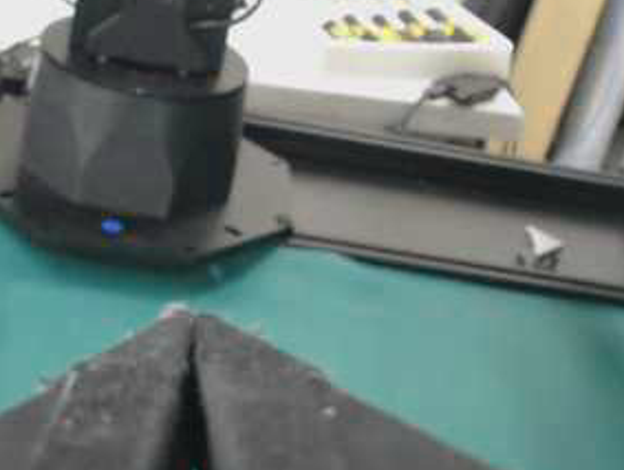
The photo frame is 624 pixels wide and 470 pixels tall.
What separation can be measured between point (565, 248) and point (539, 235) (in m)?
0.021

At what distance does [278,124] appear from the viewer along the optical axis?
0.947 metres

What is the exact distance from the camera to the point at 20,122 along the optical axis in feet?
2.812

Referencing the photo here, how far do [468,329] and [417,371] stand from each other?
0.205 ft

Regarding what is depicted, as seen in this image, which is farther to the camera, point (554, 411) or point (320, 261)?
point (320, 261)

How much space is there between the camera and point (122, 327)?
722mm

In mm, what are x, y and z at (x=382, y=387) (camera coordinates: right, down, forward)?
(36, 77, 726)

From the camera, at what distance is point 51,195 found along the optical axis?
772 millimetres

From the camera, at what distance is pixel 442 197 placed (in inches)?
37.41

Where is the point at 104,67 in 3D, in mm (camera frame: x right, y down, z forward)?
(-106, -86, 733)

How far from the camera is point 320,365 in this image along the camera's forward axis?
28.85 inches

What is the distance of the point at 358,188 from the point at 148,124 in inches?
9.04

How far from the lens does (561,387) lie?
2.516 feet

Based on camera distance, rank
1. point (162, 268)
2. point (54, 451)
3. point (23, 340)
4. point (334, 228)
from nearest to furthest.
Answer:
point (54, 451) < point (23, 340) < point (162, 268) < point (334, 228)

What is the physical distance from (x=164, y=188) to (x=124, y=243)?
0.119 feet

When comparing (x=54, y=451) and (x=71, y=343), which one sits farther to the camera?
(x=71, y=343)

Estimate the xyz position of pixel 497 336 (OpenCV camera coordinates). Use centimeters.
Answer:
(10.2, 5.6, 80.1)

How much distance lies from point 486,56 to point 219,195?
45.5 centimetres

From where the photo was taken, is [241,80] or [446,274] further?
[446,274]

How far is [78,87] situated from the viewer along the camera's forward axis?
725mm

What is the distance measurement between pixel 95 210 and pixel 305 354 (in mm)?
136

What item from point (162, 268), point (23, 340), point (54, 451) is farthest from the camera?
point (162, 268)

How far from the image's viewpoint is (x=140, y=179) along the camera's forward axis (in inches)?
29.57
